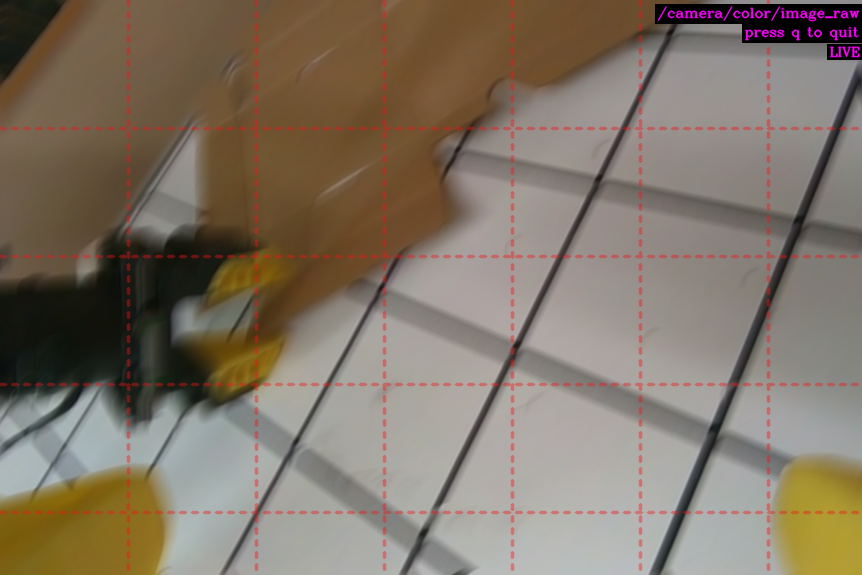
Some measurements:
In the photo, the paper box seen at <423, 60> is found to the left of the gripper.
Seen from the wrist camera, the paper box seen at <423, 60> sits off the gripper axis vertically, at 0.3 inches up.
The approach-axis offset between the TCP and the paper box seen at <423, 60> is 15.8 inches.
